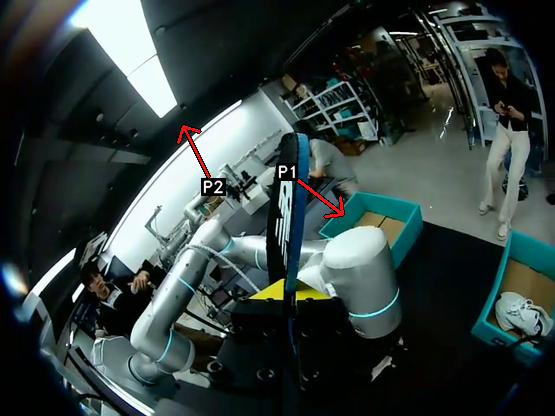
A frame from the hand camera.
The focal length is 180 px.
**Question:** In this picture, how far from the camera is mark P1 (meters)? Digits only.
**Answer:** 0.88

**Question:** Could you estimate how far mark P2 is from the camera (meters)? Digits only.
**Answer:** 3.65

